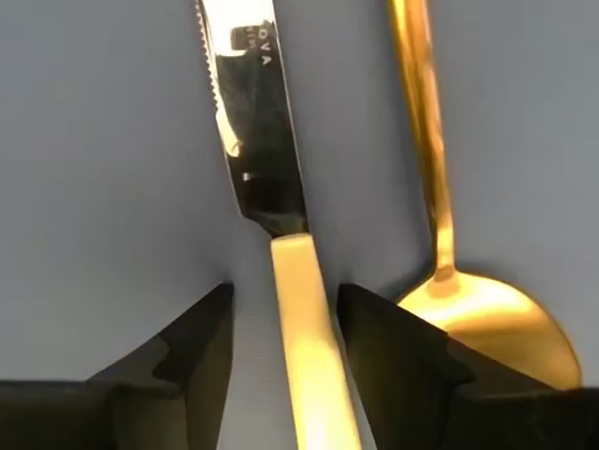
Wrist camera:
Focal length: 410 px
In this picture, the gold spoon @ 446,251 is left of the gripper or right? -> Right
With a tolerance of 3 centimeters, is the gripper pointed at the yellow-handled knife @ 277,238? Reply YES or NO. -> YES
